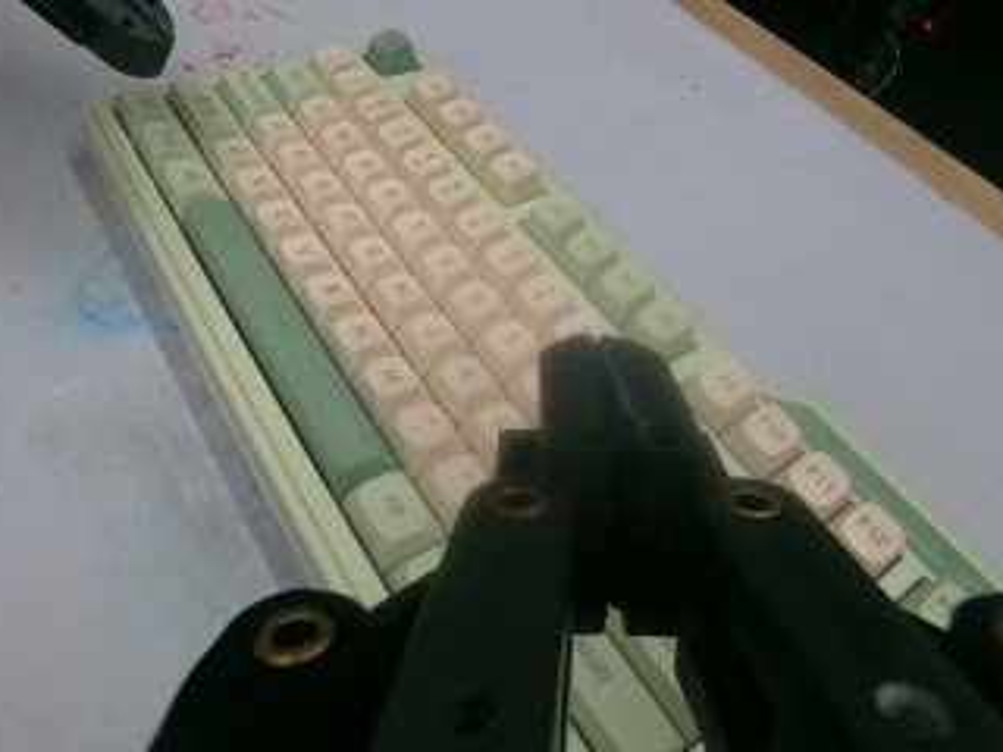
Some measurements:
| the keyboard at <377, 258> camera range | 21.8 centimetres |
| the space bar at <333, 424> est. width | 1.7 centimetres |
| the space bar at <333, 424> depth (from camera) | 18.1 centimetres |
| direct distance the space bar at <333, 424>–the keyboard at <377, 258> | 6.3 centimetres |
